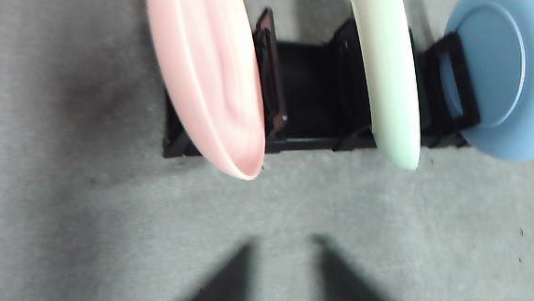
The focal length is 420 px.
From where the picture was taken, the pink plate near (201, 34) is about 32.6 centimeters away.
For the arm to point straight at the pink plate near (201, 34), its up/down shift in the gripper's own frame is 3.8 centimeters up.
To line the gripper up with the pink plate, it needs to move 6.6 centimeters to the left.
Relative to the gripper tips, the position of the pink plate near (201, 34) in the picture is higher.
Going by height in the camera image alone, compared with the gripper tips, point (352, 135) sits higher.
